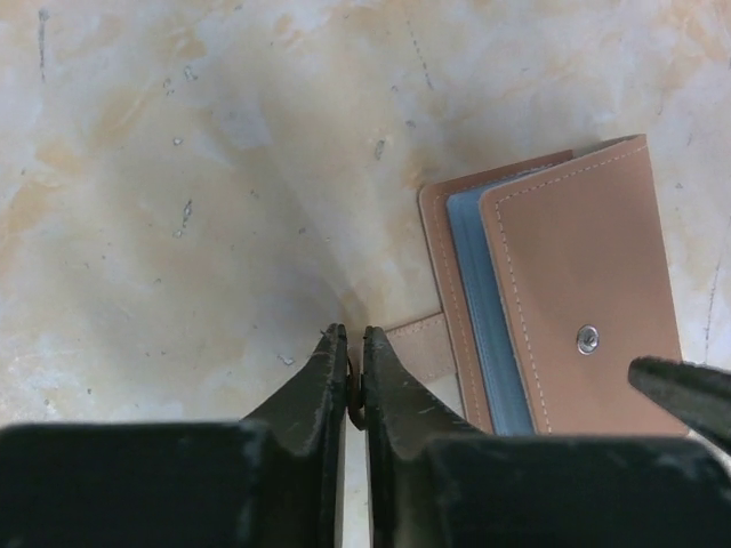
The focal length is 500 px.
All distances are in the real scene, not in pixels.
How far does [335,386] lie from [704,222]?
0.171 meters

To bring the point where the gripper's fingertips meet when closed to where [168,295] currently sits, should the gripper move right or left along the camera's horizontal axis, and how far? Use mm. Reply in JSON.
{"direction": "left", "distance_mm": 54}

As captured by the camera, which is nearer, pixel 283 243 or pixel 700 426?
pixel 700 426

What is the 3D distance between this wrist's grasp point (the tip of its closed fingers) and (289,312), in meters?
0.022

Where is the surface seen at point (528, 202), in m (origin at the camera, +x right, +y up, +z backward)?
(0.045, 0.020, -0.136)

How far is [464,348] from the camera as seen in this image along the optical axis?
0.545ft

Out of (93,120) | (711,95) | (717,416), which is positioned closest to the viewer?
(717,416)

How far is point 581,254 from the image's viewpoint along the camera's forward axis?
14.5 cm

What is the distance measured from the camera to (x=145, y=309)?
14.1cm

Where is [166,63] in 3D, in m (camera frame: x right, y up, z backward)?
(-0.056, 0.059, -0.135)

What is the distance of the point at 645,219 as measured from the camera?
15.5cm

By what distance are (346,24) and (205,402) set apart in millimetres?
122

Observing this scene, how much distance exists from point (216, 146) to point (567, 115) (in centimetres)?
11.8

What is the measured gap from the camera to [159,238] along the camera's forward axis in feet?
0.458

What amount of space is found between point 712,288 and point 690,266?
0.049 feet

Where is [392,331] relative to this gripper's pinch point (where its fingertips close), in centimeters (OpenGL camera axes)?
(1.1, 0.0, -1.3)

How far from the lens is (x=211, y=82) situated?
5.48 inches

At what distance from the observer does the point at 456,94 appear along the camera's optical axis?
0.522 feet

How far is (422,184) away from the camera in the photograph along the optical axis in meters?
0.159

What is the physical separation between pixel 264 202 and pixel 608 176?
0.102m

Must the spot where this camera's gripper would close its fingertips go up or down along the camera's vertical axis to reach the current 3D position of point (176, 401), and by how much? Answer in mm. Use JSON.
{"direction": "down", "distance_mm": 19}

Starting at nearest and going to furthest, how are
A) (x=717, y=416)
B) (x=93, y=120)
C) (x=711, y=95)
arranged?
(x=717, y=416) → (x=93, y=120) → (x=711, y=95)

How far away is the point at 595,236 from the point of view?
0.147 m

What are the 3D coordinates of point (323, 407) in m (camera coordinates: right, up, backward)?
(-0.007, -0.023, -0.086)

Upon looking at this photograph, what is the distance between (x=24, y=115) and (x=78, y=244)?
0.118 feet

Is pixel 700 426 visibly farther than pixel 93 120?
No
